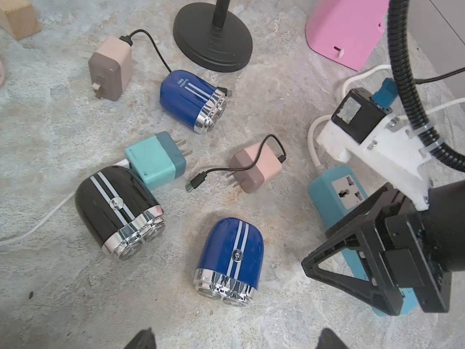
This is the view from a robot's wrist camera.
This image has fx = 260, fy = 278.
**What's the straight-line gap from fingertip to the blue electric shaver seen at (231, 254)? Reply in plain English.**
The Euclidean distance from the gripper fingertips to the blue electric shaver seen at (231, 254) is 125 millimetres.

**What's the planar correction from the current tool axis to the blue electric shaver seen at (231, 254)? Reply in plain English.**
The in-plane displacement from the gripper axis to the blue electric shaver seen at (231, 254) amounts to 4 millimetres left and 56 millimetres down.

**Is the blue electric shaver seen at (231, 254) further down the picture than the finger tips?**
No.

